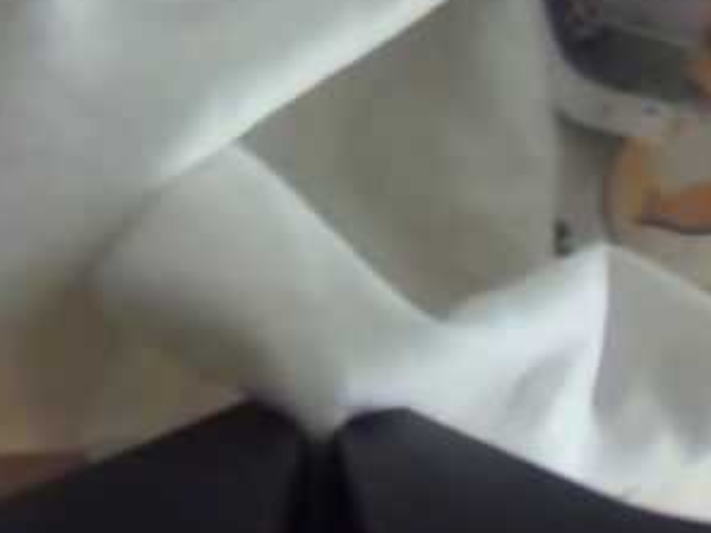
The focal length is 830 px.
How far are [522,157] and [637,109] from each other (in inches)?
1.54

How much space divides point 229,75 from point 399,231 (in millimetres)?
56

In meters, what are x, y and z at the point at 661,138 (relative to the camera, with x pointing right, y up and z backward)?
(0.083, 0.033, -0.210)

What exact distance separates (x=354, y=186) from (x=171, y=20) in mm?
58

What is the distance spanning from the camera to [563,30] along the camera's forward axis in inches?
8.26

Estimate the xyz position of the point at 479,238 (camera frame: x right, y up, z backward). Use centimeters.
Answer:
(2.9, 0.6, -19.6)

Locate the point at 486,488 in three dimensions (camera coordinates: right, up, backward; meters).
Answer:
(0.012, -0.020, -0.072)

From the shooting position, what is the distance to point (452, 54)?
192 millimetres

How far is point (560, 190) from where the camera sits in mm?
205

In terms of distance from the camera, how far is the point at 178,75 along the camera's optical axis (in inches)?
5.83

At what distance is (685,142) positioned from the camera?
0.212 meters

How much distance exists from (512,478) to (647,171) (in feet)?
0.511

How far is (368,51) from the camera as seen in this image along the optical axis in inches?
7.18

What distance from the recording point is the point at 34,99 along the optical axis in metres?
0.137

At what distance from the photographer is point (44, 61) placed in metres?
0.137

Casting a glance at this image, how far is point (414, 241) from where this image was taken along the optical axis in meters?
0.190
